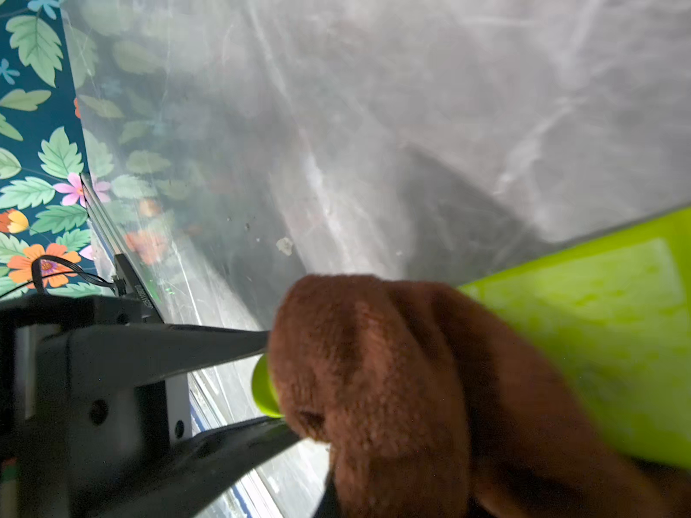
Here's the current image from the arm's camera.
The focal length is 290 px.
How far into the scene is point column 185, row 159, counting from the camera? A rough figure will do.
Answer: 8 inches.
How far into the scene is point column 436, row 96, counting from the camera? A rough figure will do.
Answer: 3 inches.
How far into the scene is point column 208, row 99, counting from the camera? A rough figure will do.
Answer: 6 inches.
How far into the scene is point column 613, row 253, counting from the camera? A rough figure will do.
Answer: 2 inches.
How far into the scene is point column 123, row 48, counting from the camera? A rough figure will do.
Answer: 10 inches.
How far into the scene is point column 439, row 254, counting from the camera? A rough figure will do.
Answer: 3 inches.
